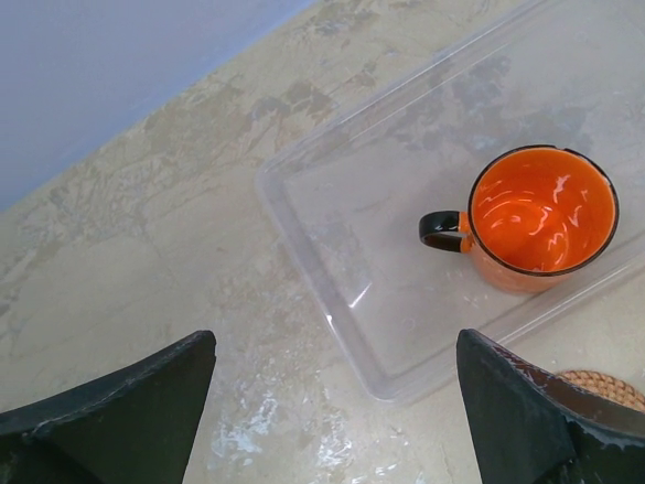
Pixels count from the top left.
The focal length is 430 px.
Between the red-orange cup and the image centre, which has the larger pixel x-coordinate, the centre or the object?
the object
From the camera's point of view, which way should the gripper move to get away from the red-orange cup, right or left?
left
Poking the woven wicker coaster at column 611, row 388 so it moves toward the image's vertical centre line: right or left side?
right
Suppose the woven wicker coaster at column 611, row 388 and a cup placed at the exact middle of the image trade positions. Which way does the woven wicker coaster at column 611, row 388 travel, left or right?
left
